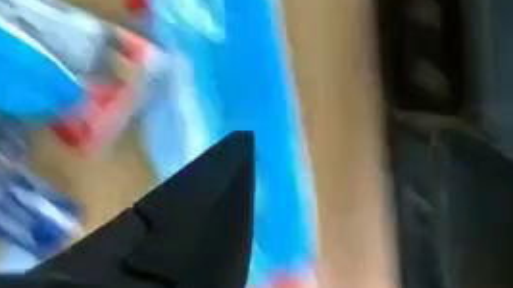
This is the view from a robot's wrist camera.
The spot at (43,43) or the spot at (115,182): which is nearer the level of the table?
the spot at (115,182)
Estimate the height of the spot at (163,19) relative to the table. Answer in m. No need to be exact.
roughly 0.02 m
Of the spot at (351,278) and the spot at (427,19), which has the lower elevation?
the spot at (351,278)
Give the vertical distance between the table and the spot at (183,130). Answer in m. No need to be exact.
roughly 0.02 m
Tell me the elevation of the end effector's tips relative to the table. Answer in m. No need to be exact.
roughly 0.07 m
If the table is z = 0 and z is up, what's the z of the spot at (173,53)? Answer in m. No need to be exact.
roughly 0.02 m
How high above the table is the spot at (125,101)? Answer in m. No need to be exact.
roughly 0.02 m
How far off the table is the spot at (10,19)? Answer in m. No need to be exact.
roughly 0.02 m
